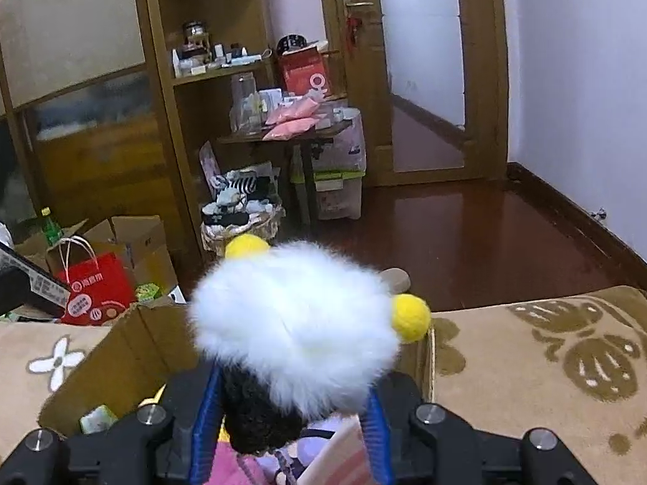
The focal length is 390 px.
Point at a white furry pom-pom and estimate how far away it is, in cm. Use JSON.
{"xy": [297, 314], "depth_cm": 9.1}
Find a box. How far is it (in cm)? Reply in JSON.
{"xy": [148, 345], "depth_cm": 32.4}
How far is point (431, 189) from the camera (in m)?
1.869
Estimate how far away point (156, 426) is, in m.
0.073
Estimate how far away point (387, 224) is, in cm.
159.3
